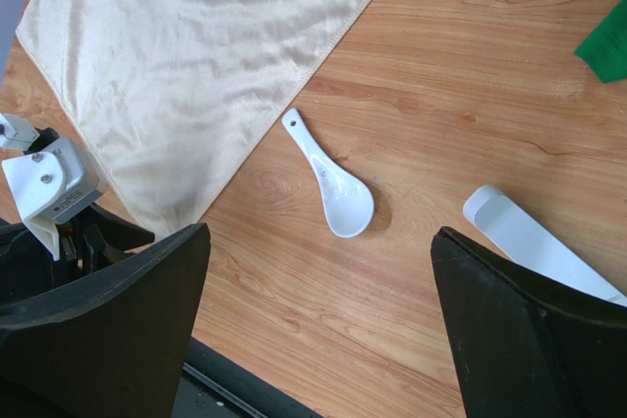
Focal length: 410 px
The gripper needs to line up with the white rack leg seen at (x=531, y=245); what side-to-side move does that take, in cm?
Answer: right: 13.5 cm
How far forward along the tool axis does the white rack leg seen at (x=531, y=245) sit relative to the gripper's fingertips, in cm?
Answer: ~5.5 cm
